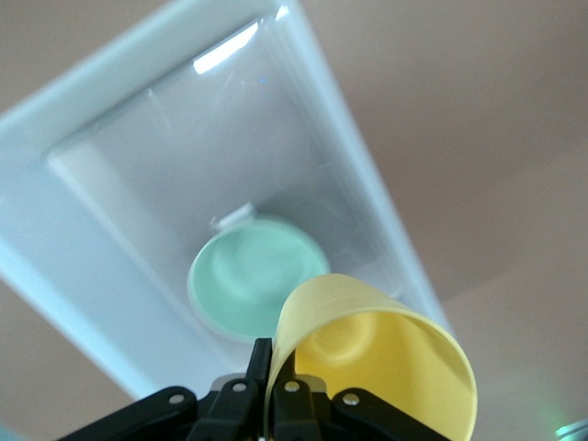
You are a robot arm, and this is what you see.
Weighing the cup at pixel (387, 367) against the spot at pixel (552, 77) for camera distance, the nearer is the cup at pixel (387, 367).
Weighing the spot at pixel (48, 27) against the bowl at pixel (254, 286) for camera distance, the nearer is the spot at pixel (48, 27).
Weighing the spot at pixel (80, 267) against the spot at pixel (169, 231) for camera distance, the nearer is the spot at pixel (80, 267).
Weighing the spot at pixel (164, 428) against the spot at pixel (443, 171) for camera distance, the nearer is the spot at pixel (164, 428).
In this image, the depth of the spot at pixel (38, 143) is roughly 284 millimeters.
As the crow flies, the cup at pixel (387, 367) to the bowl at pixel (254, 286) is 201 millimeters.
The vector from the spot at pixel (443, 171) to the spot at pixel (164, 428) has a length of 307 millimeters.
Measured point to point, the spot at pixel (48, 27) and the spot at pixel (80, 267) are 183 millimeters apart.
